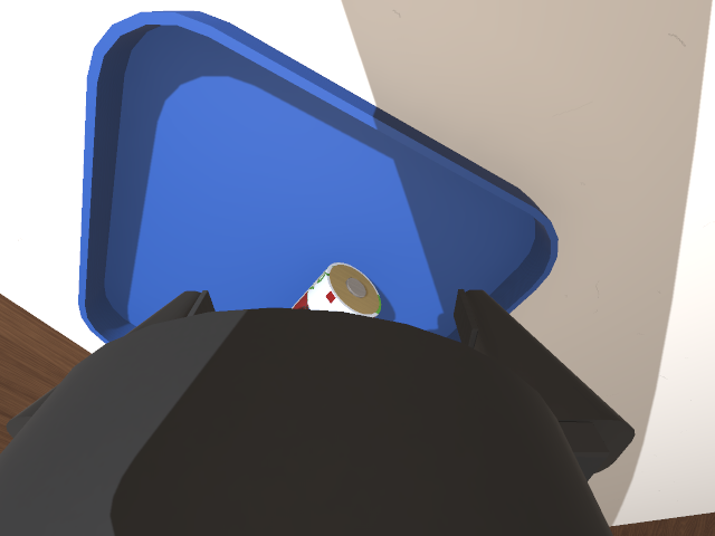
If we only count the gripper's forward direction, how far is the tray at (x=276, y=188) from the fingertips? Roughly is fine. 7 cm from the fingertips.
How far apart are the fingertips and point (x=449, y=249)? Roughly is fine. It measures 9 cm.
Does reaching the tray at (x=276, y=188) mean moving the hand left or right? Left, that's it.
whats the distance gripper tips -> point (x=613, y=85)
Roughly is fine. approx 13 cm
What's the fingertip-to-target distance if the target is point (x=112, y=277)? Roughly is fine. About 15 cm.
